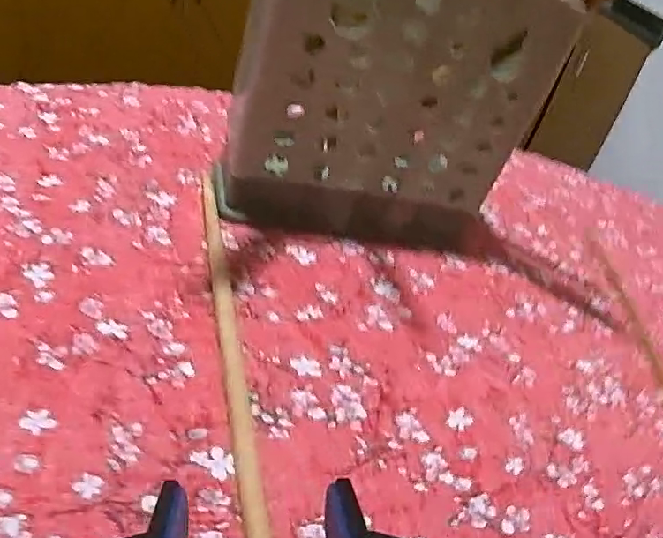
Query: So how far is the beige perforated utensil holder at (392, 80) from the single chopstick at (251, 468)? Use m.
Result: 0.155 m
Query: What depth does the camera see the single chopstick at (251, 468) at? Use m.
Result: 0.149 m
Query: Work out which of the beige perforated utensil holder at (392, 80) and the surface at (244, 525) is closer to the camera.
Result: the surface at (244, 525)
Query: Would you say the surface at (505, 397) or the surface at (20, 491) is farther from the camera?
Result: the surface at (505, 397)
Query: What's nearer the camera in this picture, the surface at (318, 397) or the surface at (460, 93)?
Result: the surface at (318, 397)
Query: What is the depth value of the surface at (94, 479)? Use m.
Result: 0.134 m
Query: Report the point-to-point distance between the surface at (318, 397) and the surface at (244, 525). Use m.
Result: 0.055 m
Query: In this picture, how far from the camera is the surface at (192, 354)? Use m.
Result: 0.179 m
